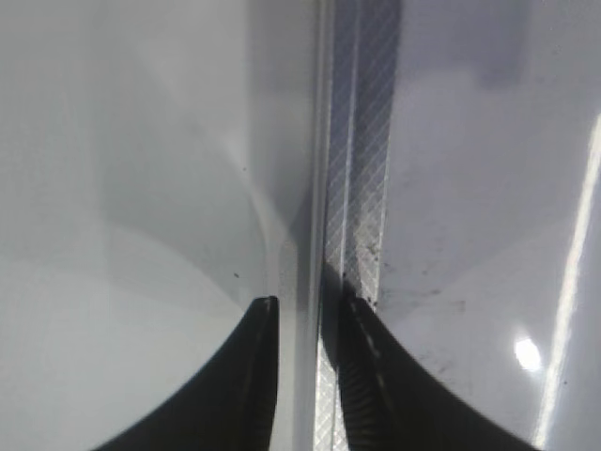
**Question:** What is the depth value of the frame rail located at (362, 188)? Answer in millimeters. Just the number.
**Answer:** 112

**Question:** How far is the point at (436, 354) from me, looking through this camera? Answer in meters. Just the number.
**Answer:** 0.132

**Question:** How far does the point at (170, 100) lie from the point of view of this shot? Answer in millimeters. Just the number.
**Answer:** 106

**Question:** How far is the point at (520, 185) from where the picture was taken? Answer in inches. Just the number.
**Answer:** 4.7

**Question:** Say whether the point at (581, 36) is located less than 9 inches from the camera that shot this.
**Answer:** Yes

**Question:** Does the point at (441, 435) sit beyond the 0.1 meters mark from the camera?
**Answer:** No

